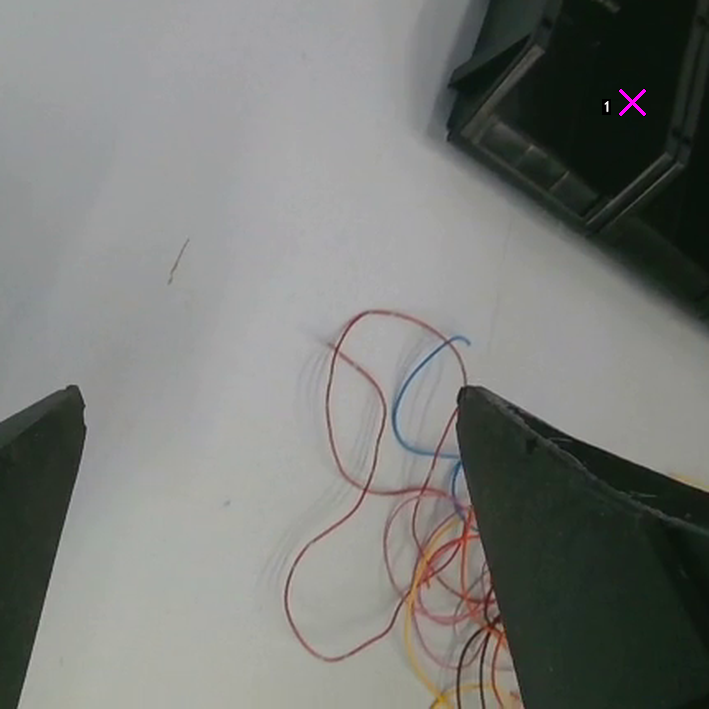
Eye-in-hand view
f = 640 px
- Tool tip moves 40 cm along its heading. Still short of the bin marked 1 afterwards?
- no
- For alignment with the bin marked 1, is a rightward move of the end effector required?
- yes
